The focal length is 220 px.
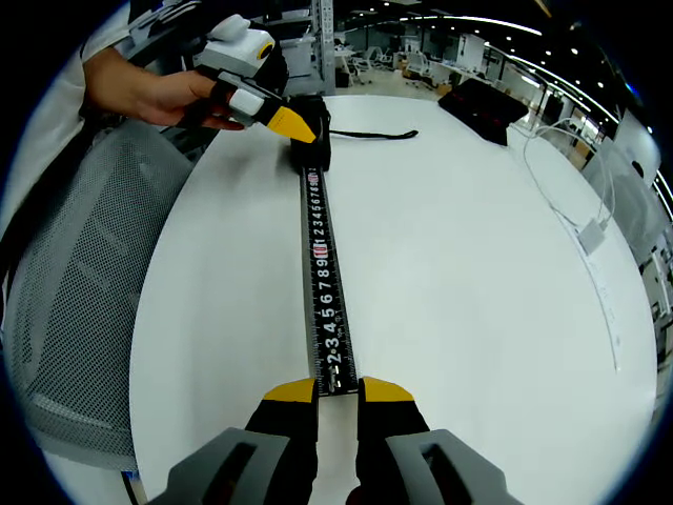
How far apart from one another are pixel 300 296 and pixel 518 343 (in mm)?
191

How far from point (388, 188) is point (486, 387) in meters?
0.214

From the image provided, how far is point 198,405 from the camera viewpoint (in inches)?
4.59

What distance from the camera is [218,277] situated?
0.568 ft

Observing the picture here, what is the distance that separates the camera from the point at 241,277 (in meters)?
0.173

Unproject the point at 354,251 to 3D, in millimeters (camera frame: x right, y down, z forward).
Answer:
(13, -13, 185)

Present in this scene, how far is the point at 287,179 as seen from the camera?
24.0cm

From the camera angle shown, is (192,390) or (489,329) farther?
(489,329)

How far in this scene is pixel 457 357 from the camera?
13.7 centimetres

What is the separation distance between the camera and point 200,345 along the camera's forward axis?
142mm

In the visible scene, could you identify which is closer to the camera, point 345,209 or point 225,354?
point 225,354

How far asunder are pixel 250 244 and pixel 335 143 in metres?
0.200

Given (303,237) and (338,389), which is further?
(303,237)

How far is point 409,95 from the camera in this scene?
2.594 metres

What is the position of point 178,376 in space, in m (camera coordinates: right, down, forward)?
(-0.127, 0.086, 0.126)

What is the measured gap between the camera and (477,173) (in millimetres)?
259

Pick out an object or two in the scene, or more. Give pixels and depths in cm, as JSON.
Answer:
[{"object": "blade", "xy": [319, 273], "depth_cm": 16.3}, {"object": "tape measure", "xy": [315, 157], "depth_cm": 22.3}]
